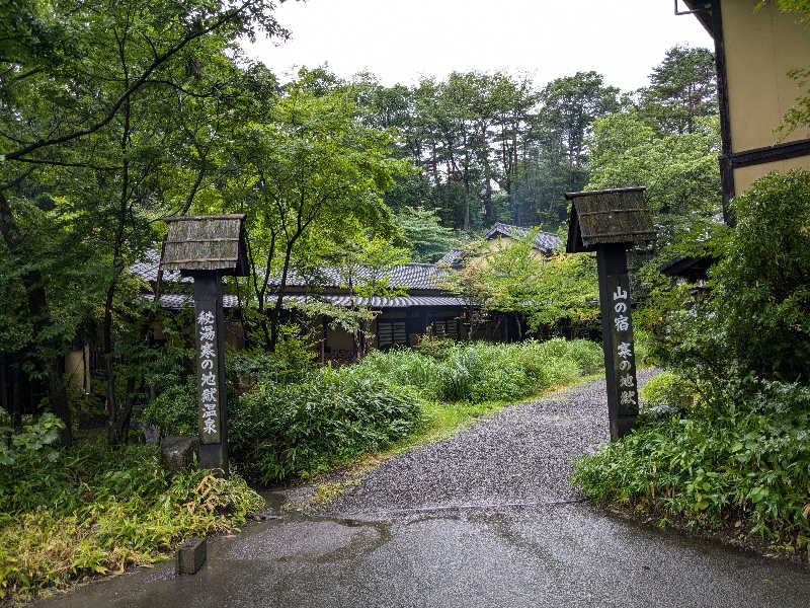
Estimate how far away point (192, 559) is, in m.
4.17
